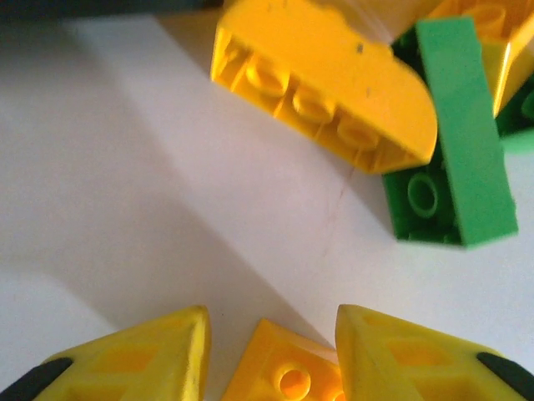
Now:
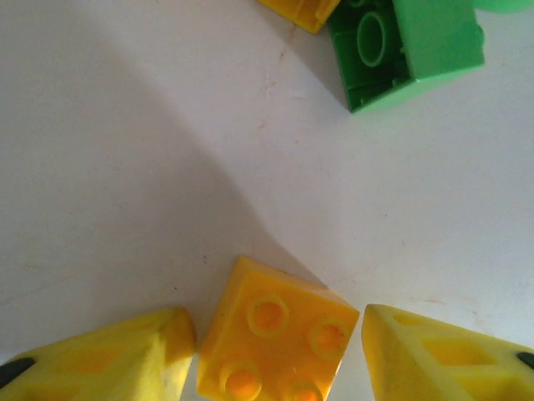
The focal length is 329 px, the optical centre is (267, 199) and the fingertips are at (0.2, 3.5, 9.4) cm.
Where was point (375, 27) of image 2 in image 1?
[428, 190]
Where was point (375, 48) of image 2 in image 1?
[425, 204]
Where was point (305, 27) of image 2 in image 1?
[362, 171]
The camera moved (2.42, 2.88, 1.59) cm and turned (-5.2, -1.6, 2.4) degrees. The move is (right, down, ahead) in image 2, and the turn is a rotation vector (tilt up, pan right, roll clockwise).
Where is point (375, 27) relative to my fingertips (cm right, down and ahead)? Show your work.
Same point in image 1: (428, 190)
Lens distortion: small
Without the rotation = (428, 190) rotated by (5.2, 1.6, -2.4) degrees = (440, 153)
Shift in y = 153 - 27 = 126 px
Pixels from centre = 153 - 199 = -46 px
Depth = (focal length * move down - pixels from centre * move ahead) / shift = (329 * 2.88 - (-46) * 1.59) / 126 = (947.52 - (-73.14)) / 126 = 1020.66 / 126 = 8.1 cm
Right of the camera = (x - centre x) * depth / focal length = (375 - 267) * 8.1 / 329 = 2.7 cm
Down from the camera = (y - centre y) * depth / focal length = (27 - 199) * 8.1 / 329 = -4.2 cm
Offset = (right, down, depth) - fingertips = (2.7, -4.2, 8.1) - (0.2, 3.5, 9.4) = (2.5, -7.7, -1.3) cm
Would closing now pinch that exact spot? no
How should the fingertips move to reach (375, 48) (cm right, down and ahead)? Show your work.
Same point in image 1: (425, 204)
Lens distortion: small
Without the rotation = (425, 204) rotated by (5.2, 1.6, -2.4) degrees = (437, 167)
Shift in y = 167 - 48 = 119 px
Pixels from centre = 167 - 199 = -32 px
Depth = (focal length * move down - pixels from centre * move ahead) / shift = (329 * 2.88 - (-32) * 1.59) / 119 = (947.52 - (-50.88)) / 119 = 998.4 / 119 = 8.4 cm
Right of the camera = (x - centre x) * depth / focal length = (375 - 267) * 8.4 / 329 = 2.8 cm
Down from the camera = (y - centre y) * depth / focal length = (48 - 199) * 8.4 / 329 = -3.9 cm
Offset = (right, down, depth) - fingertips = (2.8, -3.9, 8.4) - (0.2, 3.5, 9.4) = (2.6, -7.4, -1.0) cm
Would closing now pinch that exact spot? no
